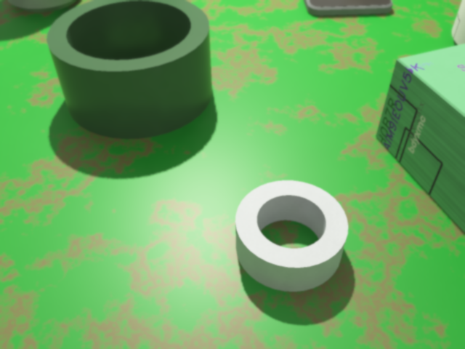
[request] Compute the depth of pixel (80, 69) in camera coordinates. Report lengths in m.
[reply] roughly 0.257 m
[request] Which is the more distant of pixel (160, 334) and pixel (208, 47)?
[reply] pixel (208, 47)
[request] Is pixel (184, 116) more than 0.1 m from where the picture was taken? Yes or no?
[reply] yes
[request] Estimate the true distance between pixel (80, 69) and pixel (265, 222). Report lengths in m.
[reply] roughly 0.132 m
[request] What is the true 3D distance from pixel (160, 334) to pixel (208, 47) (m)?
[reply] roughly 0.172 m
